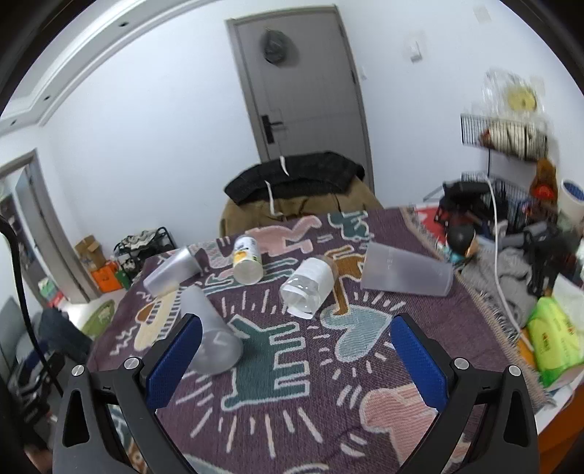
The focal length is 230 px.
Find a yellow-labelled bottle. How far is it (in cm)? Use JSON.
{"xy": [249, 260], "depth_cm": 43.4}
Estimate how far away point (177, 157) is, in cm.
154.8
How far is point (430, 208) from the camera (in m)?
0.577
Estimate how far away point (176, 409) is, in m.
0.238
